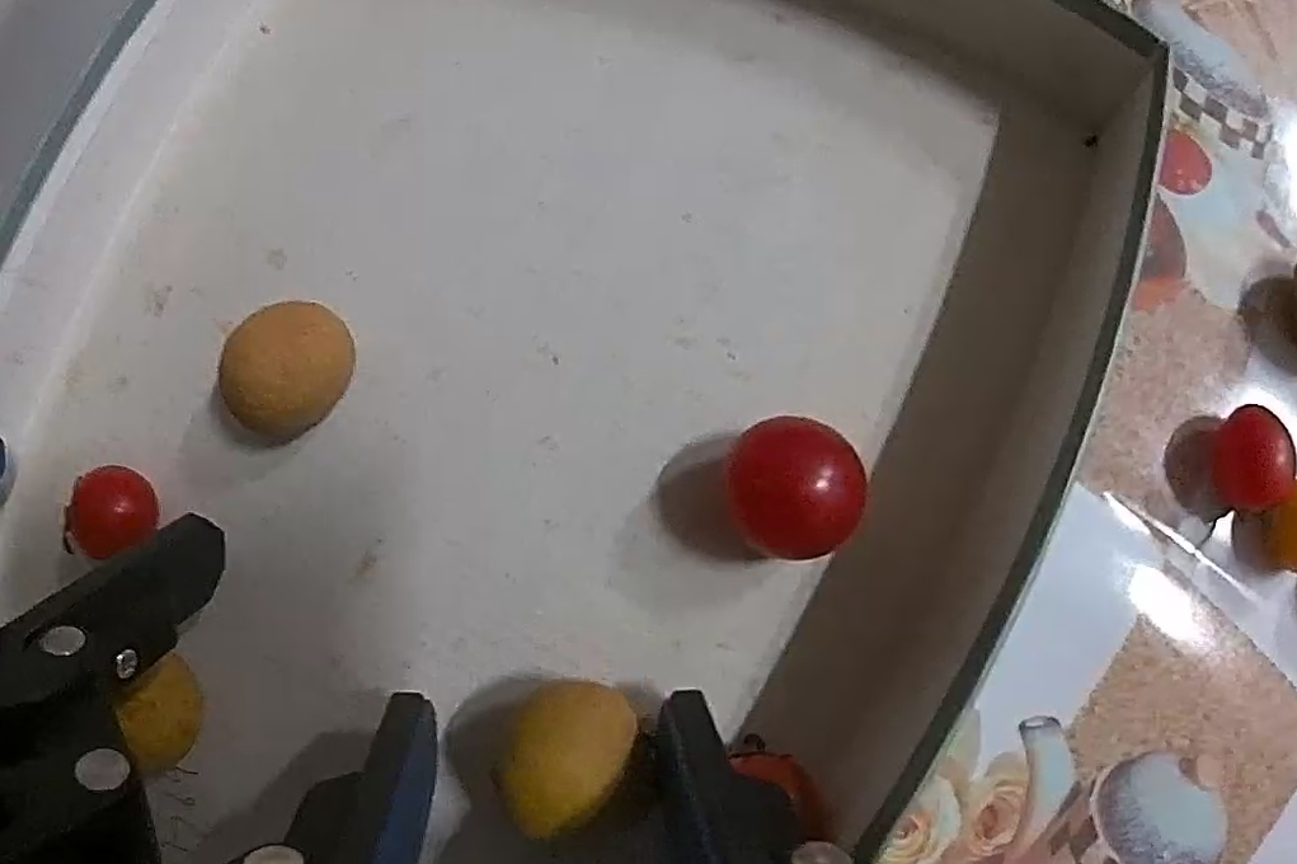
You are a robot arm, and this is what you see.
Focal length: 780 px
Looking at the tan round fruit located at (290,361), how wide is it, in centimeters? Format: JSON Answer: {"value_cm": 2.6}
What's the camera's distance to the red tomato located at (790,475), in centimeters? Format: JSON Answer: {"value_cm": 11.2}
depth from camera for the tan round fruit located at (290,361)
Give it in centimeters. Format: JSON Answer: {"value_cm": 13.0}
